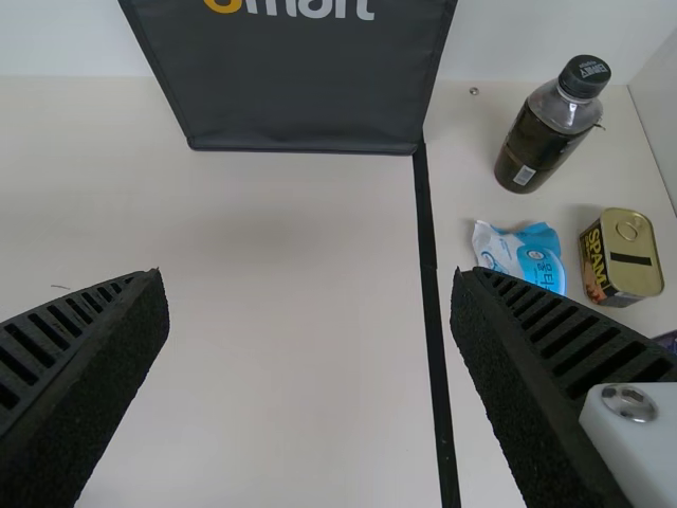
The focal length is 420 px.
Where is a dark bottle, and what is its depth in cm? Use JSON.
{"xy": [547, 127], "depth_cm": 43.0}
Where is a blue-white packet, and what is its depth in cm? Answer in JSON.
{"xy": [520, 254], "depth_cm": 43.2}
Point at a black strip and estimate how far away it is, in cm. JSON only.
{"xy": [432, 316], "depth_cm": 45.5}
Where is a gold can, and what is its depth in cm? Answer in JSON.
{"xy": [621, 258], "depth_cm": 44.2}
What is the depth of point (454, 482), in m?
0.386
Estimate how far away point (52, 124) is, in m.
0.559
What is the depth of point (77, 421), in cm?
7.2
